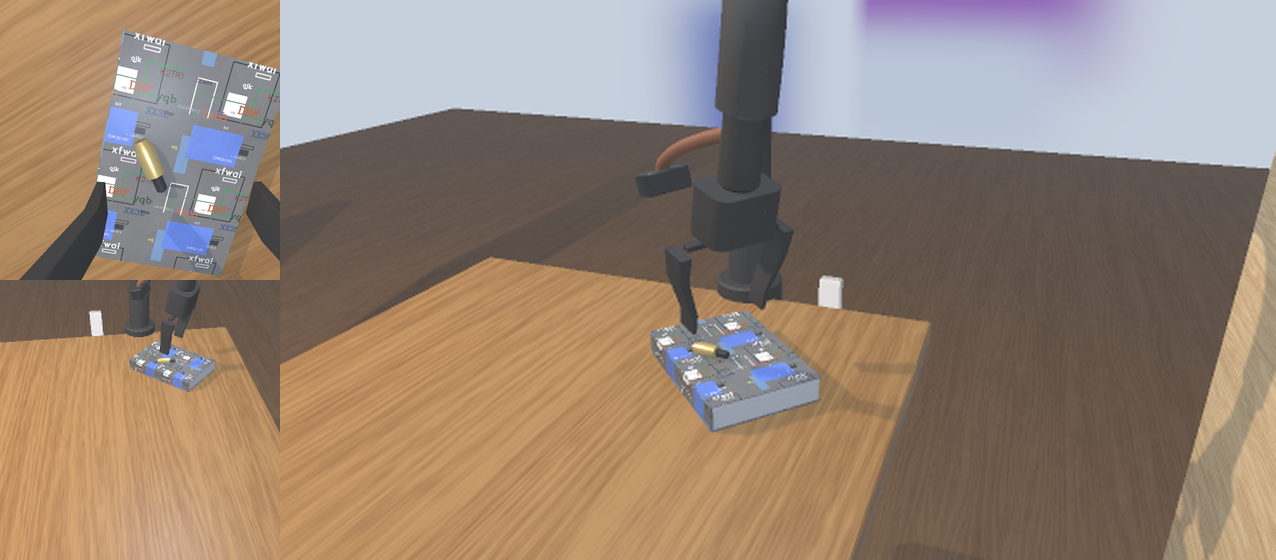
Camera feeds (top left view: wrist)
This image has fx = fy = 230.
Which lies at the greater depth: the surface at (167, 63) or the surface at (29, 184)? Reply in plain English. The surface at (29, 184) is further.
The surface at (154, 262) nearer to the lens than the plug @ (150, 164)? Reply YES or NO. NO
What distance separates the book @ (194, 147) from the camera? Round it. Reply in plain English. Its depth is about 0.17 meters.
